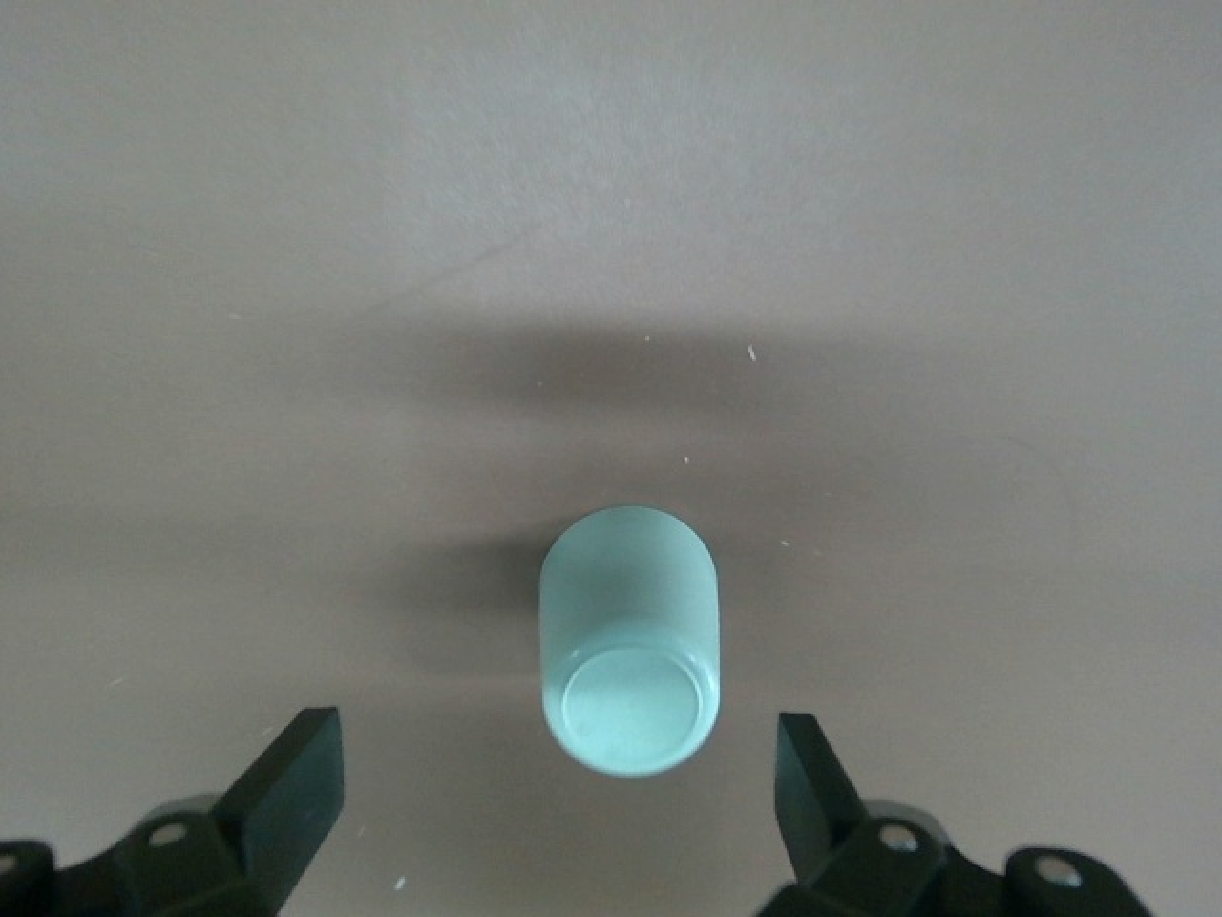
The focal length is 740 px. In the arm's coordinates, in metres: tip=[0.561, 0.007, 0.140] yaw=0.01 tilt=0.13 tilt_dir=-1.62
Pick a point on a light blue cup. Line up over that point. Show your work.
Light blue cup: at (631, 640)
Going straight down, the gripper lands at: (586, 539)
Error right in the picture ≈ 0.015 m
Error up in the picture ≈ -0.010 m
Picture right, in the arm's axes = (cos(yaw), sin(yaw)) = (cos(0.01), sin(0.01)) = (1.000, 0.010)
Picture up, in the arm's axes = (-sin(yaw), cos(yaw)) = (-0.010, 1.000)
Move = error right × picture right + error up × picture up = 0.015 × (1.000, 0.010) + (-0.010) × (-0.010, 1.000) = (0.015, -0.010) m
Target = tip + move = (0.561, 0.007) + (0.015, -0.010) = (0.576, -0.003) m
Distance to move = √(0.015² + (-0.010)²) = 0.018 m
Lined up already (within 0.02 m)? 0.018 < 0.02, so yes
